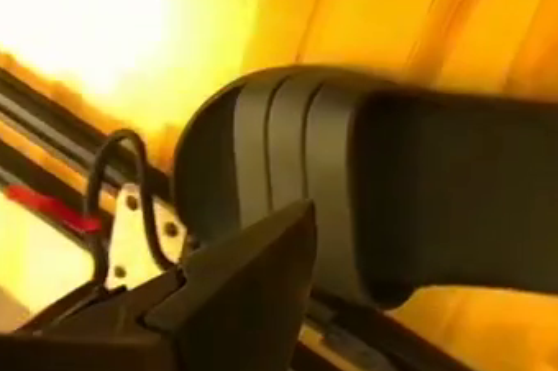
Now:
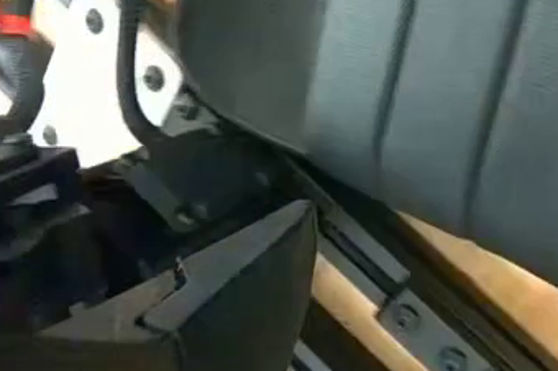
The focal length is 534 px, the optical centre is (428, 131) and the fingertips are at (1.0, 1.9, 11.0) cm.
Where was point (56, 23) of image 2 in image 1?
[112, 207]
